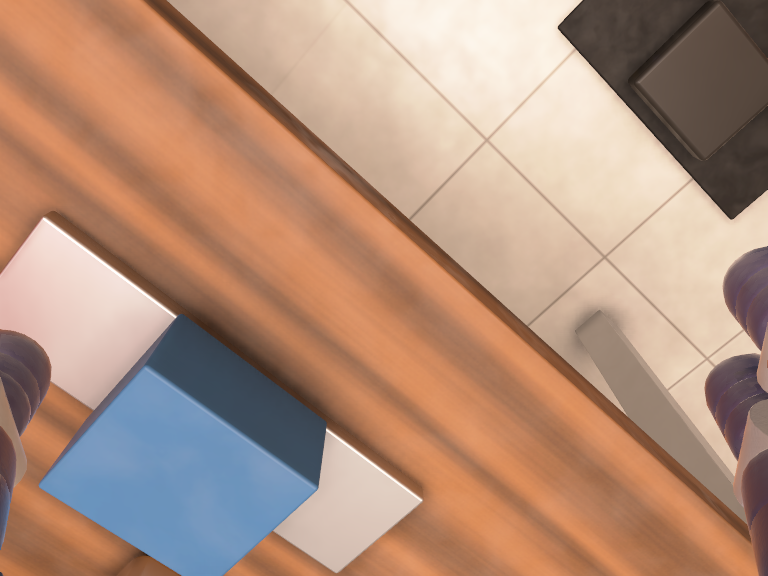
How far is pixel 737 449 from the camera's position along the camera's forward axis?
11.5 centimetres

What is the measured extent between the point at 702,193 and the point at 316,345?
3.099 ft

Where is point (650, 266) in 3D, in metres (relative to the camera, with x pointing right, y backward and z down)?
(0.470, -1.129, -0.038)

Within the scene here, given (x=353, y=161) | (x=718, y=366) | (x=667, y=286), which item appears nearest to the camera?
(x=718, y=366)

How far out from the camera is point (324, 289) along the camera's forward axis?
0.34 metres

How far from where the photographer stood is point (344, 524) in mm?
387

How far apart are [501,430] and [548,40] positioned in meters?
0.79

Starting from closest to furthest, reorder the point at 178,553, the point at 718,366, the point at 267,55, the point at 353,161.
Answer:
the point at 718,366 → the point at 178,553 → the point at 267,55 → the point at 353,161

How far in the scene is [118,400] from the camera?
284 millimetres

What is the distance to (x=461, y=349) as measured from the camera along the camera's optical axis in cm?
35.4

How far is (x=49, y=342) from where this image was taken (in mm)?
338

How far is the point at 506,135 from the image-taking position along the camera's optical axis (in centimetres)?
103.9

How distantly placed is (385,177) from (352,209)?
0.76 meters

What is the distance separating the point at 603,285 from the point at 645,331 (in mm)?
128

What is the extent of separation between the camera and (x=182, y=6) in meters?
0.96

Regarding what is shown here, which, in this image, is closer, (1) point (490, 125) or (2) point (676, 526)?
(2) point (676, 526)

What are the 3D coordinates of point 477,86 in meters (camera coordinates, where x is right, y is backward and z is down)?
(0.148, -1.010, -0.318)

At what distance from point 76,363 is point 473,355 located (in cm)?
21.5

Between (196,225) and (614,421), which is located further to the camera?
(614,421)

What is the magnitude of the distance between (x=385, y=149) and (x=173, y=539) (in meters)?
0.82

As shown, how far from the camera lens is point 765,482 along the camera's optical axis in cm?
9.8

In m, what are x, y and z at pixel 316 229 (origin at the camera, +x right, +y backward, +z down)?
(-0.035, -0.327, -0.030)

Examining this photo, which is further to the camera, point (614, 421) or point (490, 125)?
point (490, 125)
